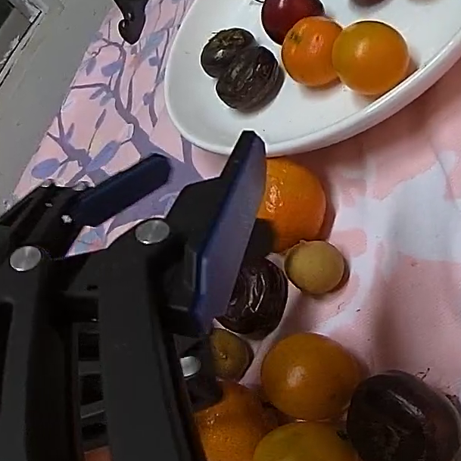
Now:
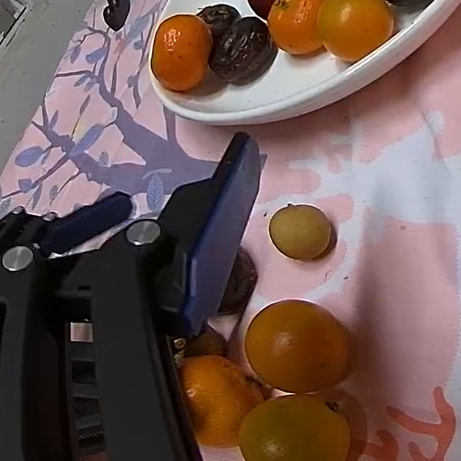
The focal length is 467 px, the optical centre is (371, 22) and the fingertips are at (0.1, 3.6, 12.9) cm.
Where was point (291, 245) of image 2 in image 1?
[306, 280]
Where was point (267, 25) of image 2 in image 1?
[278, 57]
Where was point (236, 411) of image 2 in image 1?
[252, 436]
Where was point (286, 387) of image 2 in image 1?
[299, 415]
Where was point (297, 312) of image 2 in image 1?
[309, 344]
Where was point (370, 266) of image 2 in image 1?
[381, 300]
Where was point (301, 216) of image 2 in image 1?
[315, 251]
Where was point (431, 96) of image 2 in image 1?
[444, 134]
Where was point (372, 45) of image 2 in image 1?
[387, 81]
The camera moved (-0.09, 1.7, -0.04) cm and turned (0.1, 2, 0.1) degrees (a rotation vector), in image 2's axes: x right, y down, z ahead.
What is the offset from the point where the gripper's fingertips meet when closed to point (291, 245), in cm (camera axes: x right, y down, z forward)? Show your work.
Same point in image 1: (306, 280)
Lens distortion: too large to triangulate
Depth by eye ≈ 16.8 cm
Right of the camera ≈ -3.2 cm
Down from the camera ≈ 8.8 cm
From the fingertips = (right, down, depth) - fingertips = (-3.2, 8.8, 16.8) - (0.1, 3.6, 12.9) = (-3.3, 5.2, 3.9) cm
Would the fingertips close on that exact spot? no
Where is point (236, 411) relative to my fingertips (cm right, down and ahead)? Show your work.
Same point in image 1: (252, 436)
Lens distortion: too large to triangulate
Depth by eye ≈ 11.4 cm
Right of the camera ≈ -4.7 cm
Down from the camera ≈ 13.4 cm
From the fingertips = (right, down, depth) - fingertips = (-4.7, 13.4, 11.4) - (0.1, 3.6, 12.9) = (-4.8, 9.8, -1.5) cm
Would the fingertips close on that exact spot? no
